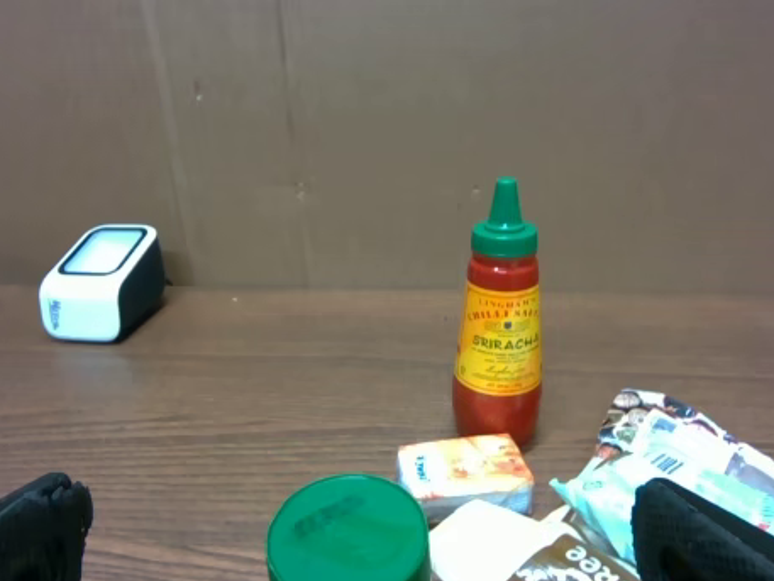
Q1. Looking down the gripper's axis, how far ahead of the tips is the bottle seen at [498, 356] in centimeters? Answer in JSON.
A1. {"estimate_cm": 23.7}

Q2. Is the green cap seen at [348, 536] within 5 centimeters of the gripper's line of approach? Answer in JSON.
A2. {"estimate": false}

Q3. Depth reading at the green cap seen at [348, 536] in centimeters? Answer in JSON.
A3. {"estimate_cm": 21.7}

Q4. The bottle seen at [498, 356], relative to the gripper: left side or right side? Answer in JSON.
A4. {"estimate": "right"}

